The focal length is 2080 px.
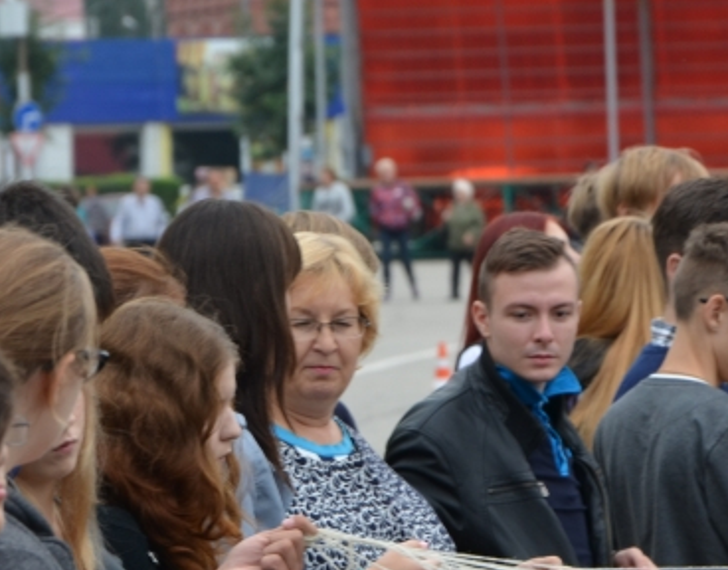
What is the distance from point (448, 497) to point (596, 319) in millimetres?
1133

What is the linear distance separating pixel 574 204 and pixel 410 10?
69.7 ft

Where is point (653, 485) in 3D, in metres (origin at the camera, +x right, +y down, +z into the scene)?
(0.60, 0.41, 4.28)

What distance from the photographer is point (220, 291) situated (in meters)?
4.04

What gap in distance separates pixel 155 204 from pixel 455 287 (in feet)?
11.6

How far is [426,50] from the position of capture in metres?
27.6

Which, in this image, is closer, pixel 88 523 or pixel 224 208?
pixel 88 523

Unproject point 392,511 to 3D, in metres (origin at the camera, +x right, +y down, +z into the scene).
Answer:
(0.05, 0.43, 3.95)

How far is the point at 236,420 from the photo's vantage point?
3.49 m

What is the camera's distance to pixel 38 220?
12.6 ft

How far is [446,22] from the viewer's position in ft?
90.6

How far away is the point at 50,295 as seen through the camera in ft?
9.43

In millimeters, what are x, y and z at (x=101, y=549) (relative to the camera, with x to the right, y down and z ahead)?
(-418, 421, 3321)

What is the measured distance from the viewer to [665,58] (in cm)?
2750

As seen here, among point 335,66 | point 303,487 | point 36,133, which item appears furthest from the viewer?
point 335,66

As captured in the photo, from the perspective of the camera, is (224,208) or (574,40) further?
(574,40)

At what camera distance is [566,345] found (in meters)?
4.40

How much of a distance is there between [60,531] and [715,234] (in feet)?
6.01

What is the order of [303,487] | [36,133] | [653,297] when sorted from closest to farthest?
[303,487]
[653,297]
[36,133]

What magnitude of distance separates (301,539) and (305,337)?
106cm

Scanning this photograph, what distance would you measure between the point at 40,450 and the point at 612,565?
71.7 inches

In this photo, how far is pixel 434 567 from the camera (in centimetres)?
357

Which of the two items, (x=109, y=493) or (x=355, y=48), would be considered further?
(x=355, y=48)
